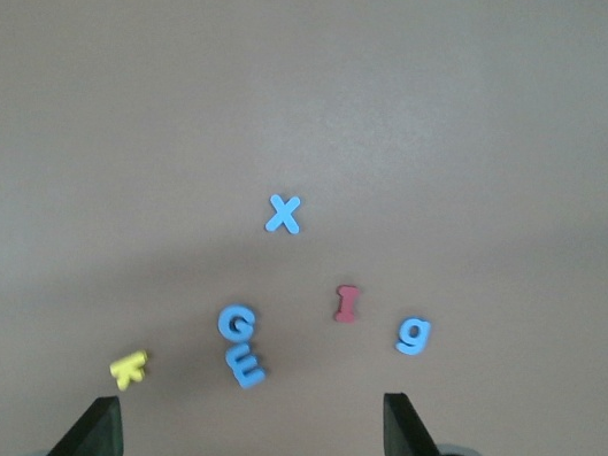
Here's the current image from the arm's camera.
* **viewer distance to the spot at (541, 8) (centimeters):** 37.8
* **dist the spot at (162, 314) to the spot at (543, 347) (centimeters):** 33.9
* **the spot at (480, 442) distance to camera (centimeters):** 40.5
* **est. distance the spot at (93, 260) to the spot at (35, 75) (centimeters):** 16.4
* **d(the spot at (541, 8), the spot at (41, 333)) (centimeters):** 51.1
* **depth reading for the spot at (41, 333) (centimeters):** 38.3
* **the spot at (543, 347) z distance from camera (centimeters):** 40.0
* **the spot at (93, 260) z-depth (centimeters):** 38.0
